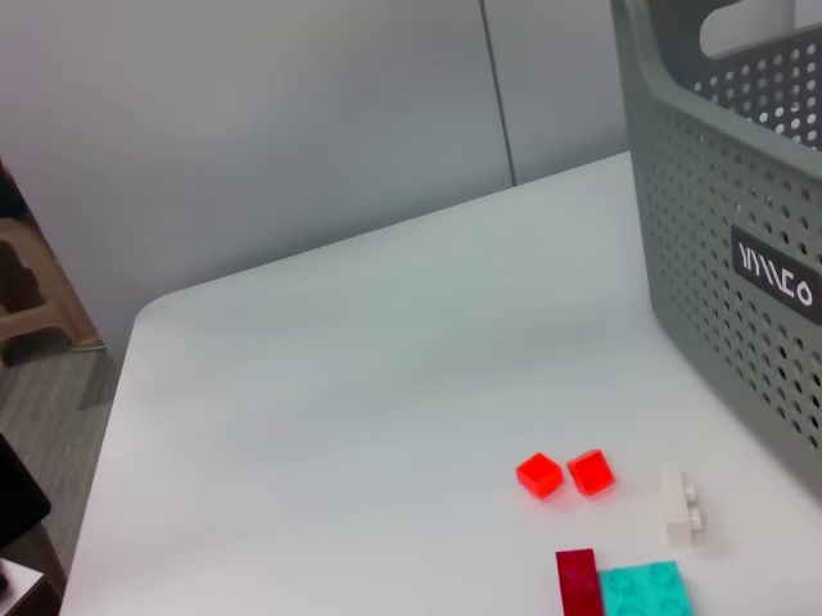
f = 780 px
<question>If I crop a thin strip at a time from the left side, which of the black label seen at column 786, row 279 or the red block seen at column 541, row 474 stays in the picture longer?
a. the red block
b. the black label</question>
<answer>b.</answer>
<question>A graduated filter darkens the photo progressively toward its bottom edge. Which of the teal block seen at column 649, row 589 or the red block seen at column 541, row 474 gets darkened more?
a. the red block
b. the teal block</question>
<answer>b.</answer>
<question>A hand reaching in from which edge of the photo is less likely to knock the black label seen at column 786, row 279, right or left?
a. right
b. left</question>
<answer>b.</answer>
